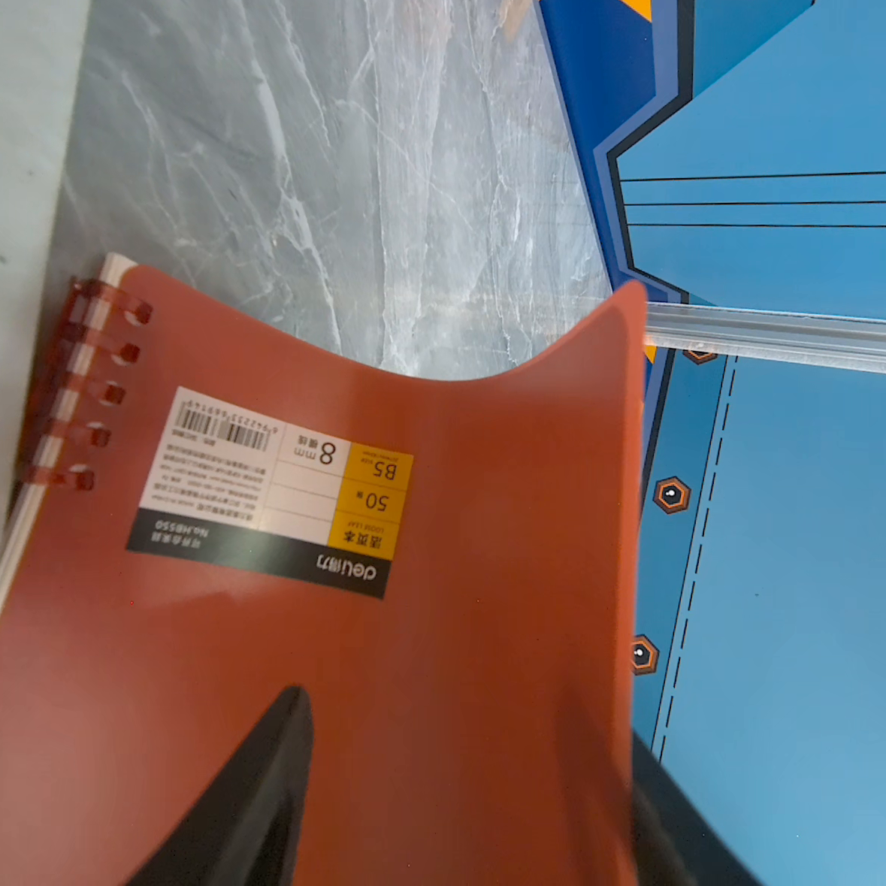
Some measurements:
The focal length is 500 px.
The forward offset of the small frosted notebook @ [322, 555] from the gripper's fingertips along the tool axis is 1.9 in.
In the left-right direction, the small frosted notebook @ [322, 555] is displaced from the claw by 1.3 in to the left.
